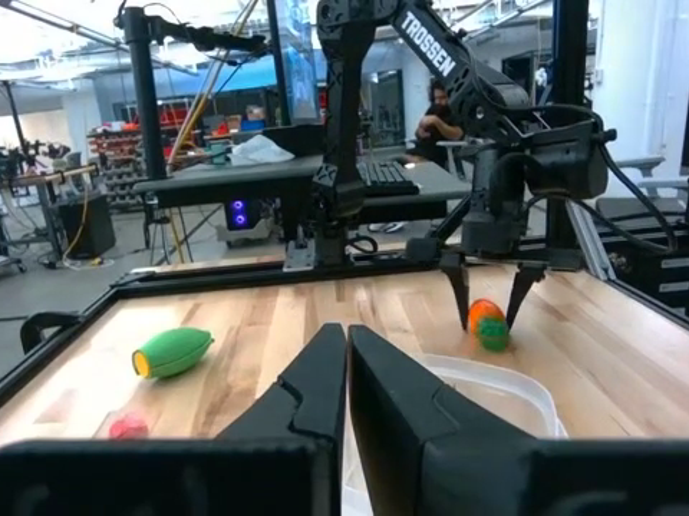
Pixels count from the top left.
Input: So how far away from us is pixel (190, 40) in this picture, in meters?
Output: 1.088 meters
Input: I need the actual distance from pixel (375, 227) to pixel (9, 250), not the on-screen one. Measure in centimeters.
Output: 391.2 centimeters
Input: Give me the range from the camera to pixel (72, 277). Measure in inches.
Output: 133.9 inches
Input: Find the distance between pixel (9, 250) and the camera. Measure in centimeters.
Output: 368.3 centimeters
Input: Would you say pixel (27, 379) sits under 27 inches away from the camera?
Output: Yes
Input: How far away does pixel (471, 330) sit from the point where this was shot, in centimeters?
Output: 53.3 centimeters
